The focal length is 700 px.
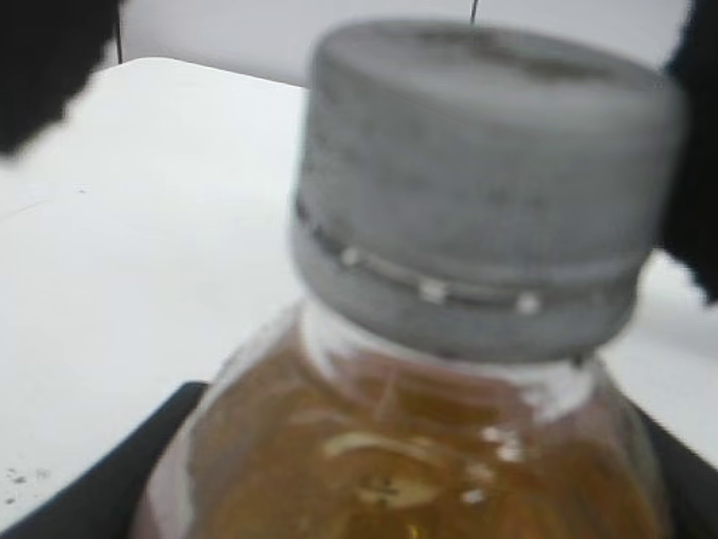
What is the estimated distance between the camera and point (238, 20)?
25.88 inches

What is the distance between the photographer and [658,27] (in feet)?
1.751

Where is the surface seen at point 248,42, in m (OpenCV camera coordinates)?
(-0.106, -0.218, 0.665)

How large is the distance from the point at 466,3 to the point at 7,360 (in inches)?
17.60

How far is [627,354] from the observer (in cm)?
34.8

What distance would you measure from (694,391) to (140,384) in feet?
0.819

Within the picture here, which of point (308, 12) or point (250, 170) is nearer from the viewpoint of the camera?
point (250, 170)

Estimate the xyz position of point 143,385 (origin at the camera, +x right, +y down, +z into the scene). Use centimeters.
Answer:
(-9.0, 4.8, 30.2)

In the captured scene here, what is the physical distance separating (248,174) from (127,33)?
0.329 meters

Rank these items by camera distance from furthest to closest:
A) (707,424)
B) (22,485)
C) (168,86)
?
(168,86)
(707,424)
(22,485)

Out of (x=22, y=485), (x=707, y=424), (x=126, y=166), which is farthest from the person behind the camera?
(x=126, y=166)

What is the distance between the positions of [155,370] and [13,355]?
2.39 inches

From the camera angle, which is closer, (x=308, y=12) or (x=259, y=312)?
(x=259, y=312)

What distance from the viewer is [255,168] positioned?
487 millimetres

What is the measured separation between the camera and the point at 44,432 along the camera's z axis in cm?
27.6

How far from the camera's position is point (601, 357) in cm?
34.3

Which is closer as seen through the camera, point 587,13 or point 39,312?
point 39,312

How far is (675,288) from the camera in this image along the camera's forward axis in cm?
40.3

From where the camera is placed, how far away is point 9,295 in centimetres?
34.5

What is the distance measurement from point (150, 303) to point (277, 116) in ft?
0.881

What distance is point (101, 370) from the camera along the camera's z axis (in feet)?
1.010

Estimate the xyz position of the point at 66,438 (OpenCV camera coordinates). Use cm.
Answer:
(-11.1, 6.3, 27.5)

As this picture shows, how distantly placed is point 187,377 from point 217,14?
461 mm
